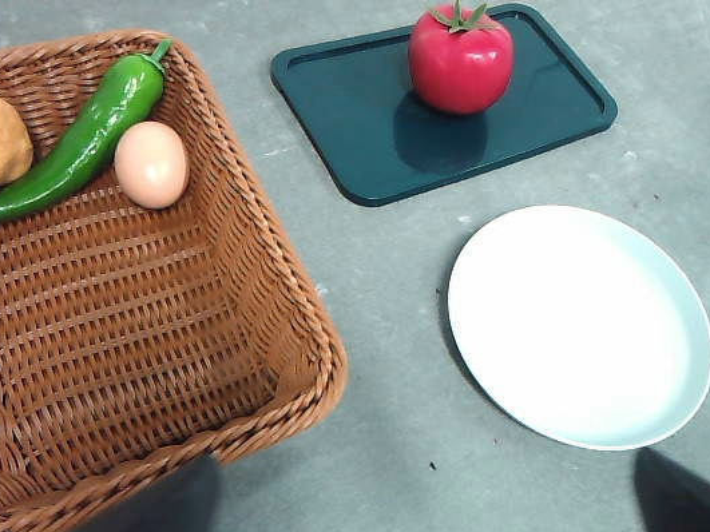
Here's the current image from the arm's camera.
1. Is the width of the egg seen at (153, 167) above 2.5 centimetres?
yes
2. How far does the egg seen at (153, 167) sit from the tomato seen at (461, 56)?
approximately 23.3 centimetres
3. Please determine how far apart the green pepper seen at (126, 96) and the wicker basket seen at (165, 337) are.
approximately 15.3 centimetres
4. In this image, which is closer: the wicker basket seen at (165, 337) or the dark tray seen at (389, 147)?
the wicker basket
